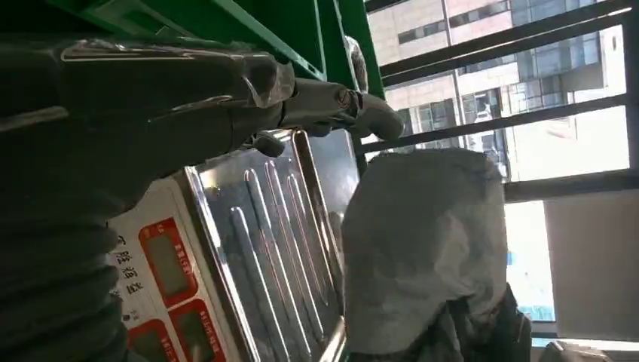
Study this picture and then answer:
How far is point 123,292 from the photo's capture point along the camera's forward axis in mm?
239

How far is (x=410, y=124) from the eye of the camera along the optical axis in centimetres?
288.8

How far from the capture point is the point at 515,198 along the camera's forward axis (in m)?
2.580
